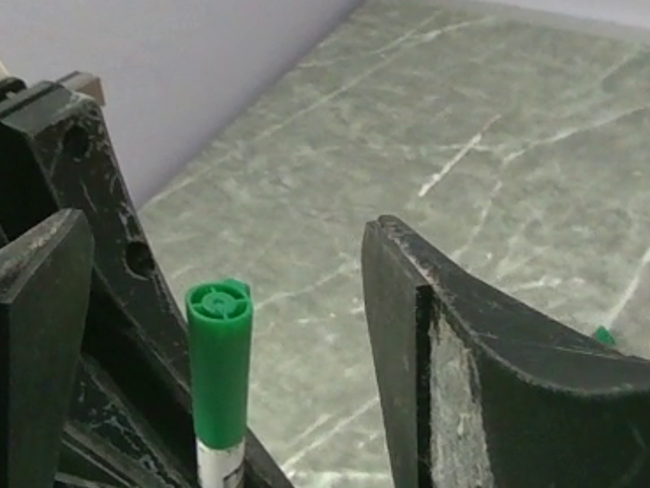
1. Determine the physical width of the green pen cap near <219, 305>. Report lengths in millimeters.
11mm
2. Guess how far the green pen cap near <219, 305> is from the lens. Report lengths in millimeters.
136mm
